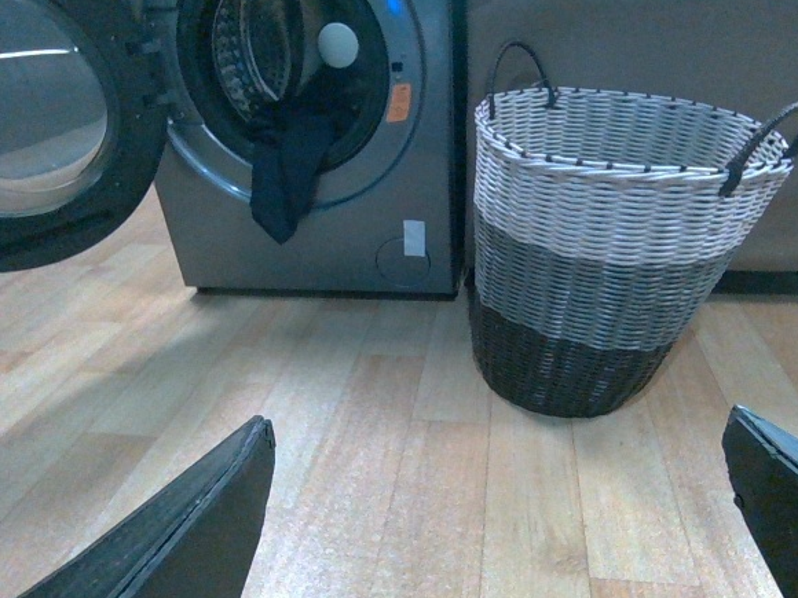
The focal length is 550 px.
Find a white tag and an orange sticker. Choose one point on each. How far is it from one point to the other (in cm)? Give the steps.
White tag: pixel (414, 227), depth ≈ 107.5 cm
Orange sticker: pixel (402, 95), depth ≈ 93.5 cm
Offset across the image ≈ 20.8 cm
Depth offset = 107.5 − 93.5 = 14.0 cm
Straight-line distance = √(offset across the image² + depth offset²) = √(20.8² + 14.0²) = 25.1 cm
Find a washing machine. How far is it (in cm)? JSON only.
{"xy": [142, 72], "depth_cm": 90.6}
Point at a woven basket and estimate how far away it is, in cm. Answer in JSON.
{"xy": [619, 200], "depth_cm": 65.5}
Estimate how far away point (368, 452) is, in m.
0.83
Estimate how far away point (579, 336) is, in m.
0.78
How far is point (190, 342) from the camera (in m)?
1.08
